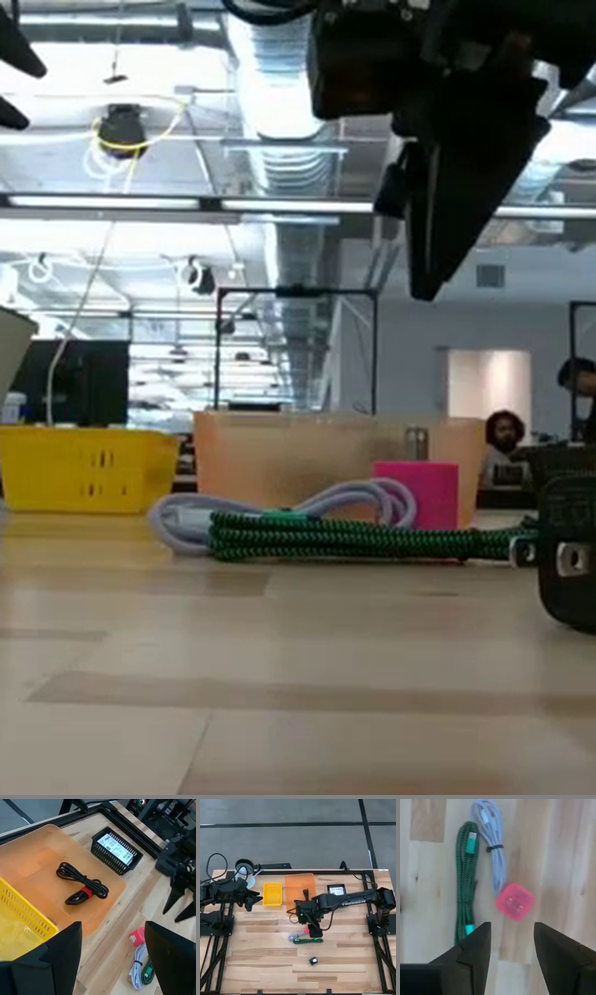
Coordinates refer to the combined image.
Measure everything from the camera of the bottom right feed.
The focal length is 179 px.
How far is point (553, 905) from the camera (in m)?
0.224
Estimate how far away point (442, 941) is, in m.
0.244
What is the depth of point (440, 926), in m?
0.242
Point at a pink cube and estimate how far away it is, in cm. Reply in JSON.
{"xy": [514, 901], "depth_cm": 18.9}
